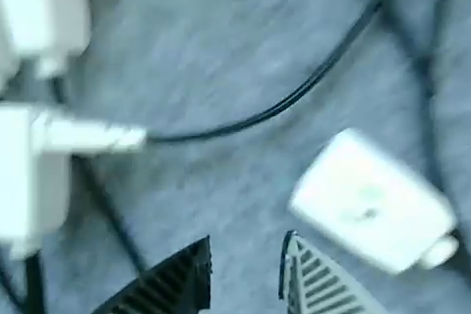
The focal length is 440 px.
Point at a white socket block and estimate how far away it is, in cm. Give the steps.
Pixel: (374, 202)
Opposite edges: (313, 162), (447, 258)
Span in pixels = √((447 − 313)² + (258 − 162)²) = 165 px
Actual span ≈ 6.0 cm
Distance from the camera = focal length × actual span ÷ span in pixels = 440 × 6.0 ÷ 165 = 16.0 cm
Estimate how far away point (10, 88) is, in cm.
20.2
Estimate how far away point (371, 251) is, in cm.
16.1
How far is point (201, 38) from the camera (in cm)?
17.7
